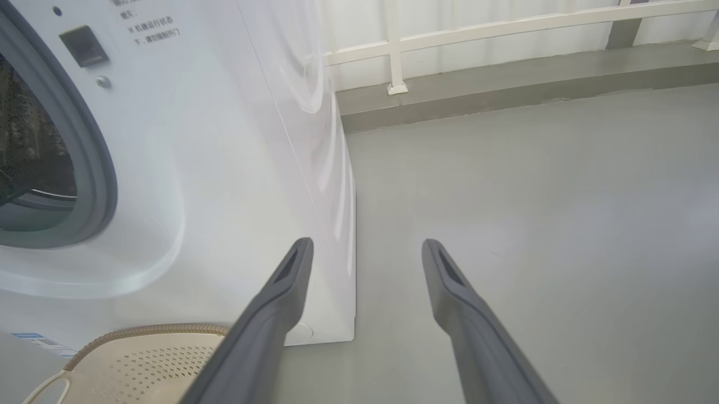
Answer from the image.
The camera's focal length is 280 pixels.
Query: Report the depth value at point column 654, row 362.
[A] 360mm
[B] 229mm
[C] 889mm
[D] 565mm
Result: A
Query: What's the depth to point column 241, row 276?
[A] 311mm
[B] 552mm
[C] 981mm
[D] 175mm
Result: A
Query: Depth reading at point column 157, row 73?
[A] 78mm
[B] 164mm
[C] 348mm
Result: B
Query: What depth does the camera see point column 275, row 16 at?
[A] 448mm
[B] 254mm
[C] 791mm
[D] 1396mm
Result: B
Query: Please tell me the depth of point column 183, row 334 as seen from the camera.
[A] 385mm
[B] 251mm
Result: A
